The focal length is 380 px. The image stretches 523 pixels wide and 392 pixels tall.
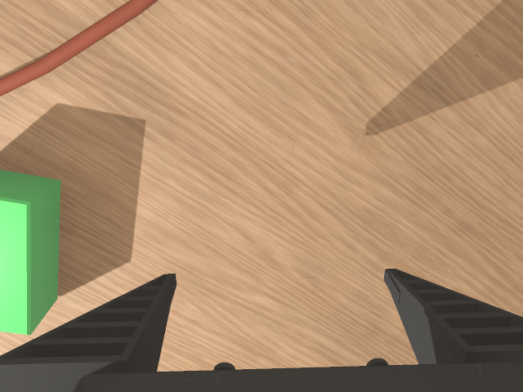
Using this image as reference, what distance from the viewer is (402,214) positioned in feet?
0.633

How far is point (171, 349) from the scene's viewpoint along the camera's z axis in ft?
0.710

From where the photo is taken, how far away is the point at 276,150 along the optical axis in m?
0.178

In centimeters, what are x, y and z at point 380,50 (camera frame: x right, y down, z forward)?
(5.2, -6.3, 16.4)

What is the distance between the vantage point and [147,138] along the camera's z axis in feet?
0.567

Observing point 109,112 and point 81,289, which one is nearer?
point 109,112

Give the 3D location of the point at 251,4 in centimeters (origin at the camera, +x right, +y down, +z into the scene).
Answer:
(-0.4, -7.9, 15.5)

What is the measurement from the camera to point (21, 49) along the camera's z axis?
0.515ft

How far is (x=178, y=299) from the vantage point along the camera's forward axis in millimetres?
205

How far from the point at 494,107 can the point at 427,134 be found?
3.3 cm

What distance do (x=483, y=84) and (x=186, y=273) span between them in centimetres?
17.0

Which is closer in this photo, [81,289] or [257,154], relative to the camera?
[257,154]

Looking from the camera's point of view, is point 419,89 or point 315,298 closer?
point 419,89

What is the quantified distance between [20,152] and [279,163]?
0.389 ft

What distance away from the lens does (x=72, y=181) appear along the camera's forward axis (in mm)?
178

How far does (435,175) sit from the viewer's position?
0.611 ft
